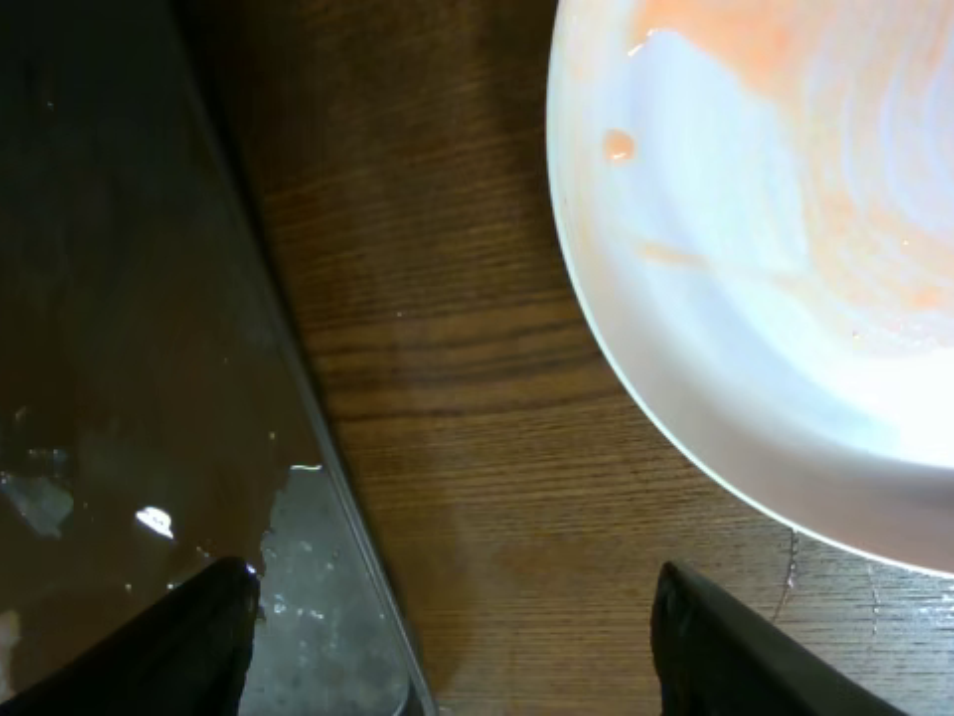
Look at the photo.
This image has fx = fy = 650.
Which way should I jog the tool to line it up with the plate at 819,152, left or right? right
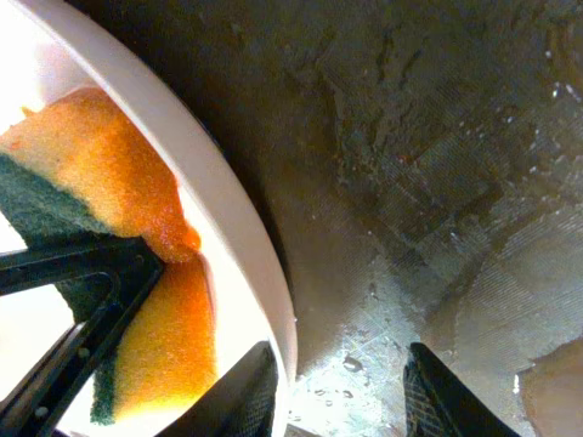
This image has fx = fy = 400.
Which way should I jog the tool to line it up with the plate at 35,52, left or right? left
